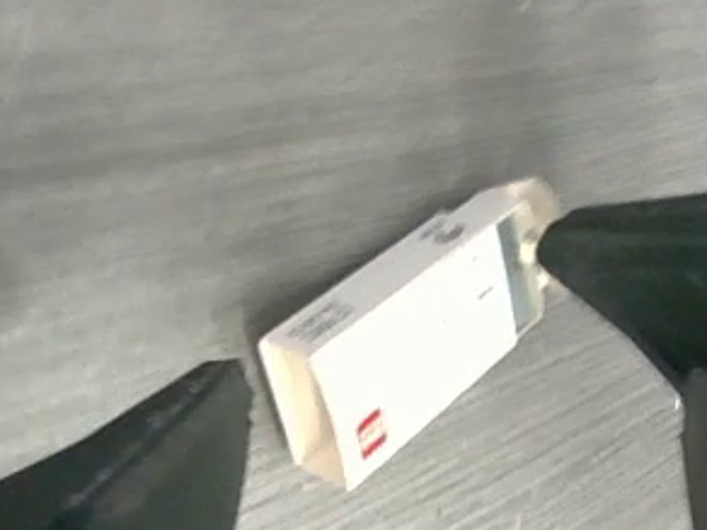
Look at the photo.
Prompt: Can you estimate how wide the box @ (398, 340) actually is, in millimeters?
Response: Around 34 mm, I'd say.

